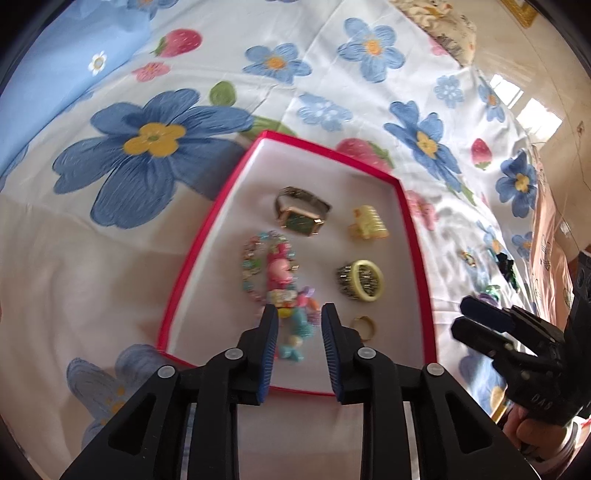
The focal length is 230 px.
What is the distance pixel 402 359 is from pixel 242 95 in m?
0.436

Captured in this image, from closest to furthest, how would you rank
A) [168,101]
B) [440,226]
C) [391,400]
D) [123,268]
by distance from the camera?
1. [391,400]
2. [123,268]
3. [168,101]
4. [440,226]

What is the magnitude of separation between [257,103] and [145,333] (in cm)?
36.6

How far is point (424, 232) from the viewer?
300mm

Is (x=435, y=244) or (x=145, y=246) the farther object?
(x=435, y=244)

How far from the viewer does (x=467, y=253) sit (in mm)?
318

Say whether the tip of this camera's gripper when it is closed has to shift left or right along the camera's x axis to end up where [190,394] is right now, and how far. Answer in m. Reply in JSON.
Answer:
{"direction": "left", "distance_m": 0.037}

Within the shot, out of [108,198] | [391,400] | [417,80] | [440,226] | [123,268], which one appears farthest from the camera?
[417,80]

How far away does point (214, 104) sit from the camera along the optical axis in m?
0.286

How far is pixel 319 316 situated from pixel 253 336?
9.5cm

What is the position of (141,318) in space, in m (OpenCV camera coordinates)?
(-0.111, 0.047, 0.128)

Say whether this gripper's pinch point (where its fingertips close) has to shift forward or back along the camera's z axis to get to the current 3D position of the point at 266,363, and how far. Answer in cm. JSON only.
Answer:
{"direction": "back", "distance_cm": 5.2}

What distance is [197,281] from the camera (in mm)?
162

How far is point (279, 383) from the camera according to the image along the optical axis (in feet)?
0.458

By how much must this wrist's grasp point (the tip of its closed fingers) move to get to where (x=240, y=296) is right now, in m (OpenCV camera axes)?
(-0.044, -0.001, 0.037)

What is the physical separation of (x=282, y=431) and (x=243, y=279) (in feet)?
0.382

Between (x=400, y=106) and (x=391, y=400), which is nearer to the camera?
(x=391, y=400)

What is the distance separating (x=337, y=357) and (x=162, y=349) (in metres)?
0.104

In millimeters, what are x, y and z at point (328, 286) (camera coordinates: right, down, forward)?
(26, 30, 198)

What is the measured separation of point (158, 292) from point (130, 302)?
0.025 meters

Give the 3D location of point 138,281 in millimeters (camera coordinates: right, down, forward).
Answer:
(-121, 22, 140)

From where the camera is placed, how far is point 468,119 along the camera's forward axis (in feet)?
1.513

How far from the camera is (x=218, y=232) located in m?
0.192

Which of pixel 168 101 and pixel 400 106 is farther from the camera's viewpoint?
pixel 400 106

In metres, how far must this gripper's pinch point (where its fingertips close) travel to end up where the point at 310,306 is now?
0.051

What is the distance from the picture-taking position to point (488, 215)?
51.4cm

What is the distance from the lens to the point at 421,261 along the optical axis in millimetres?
217
